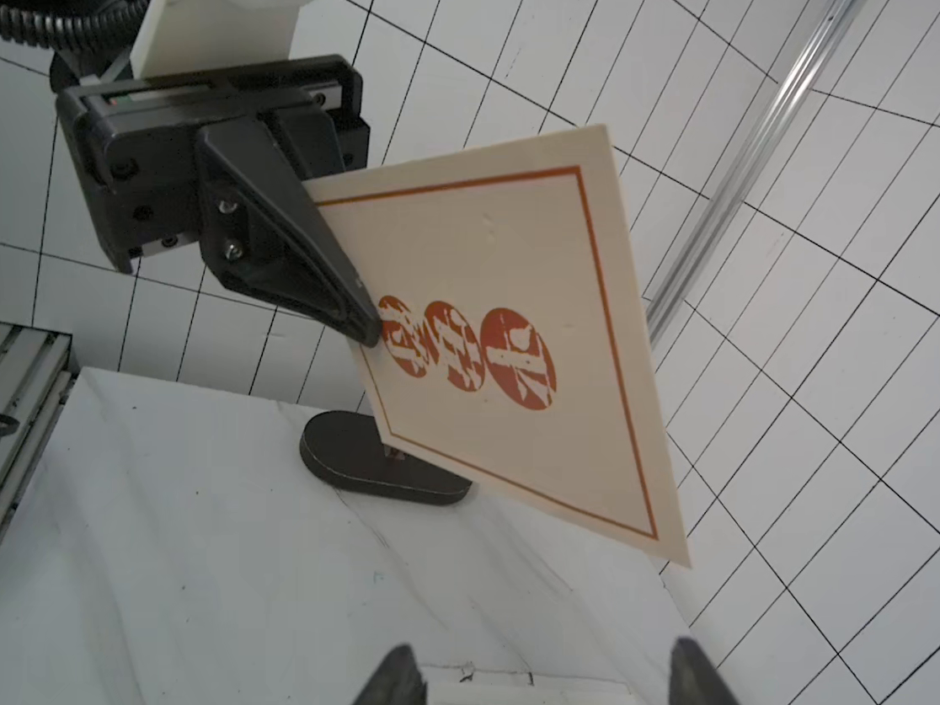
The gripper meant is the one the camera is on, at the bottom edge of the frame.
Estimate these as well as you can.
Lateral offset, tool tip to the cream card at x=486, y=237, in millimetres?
left: 15 mm
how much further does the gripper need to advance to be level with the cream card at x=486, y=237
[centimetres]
8.1 cm
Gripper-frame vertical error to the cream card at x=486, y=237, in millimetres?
up: 47 mm
